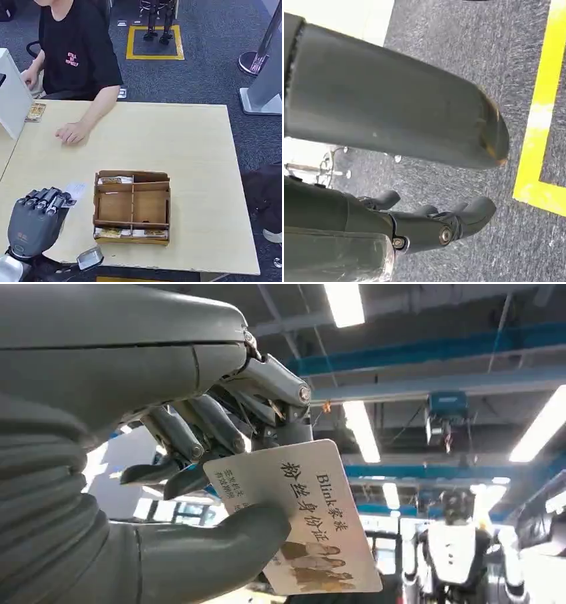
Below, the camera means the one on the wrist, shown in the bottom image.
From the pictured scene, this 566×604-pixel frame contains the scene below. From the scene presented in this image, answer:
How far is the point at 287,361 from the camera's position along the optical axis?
9.516 ft

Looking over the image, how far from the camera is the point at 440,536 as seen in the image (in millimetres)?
1831

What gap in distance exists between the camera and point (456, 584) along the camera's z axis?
167.3 centimetres

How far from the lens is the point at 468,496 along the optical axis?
6.459 ft
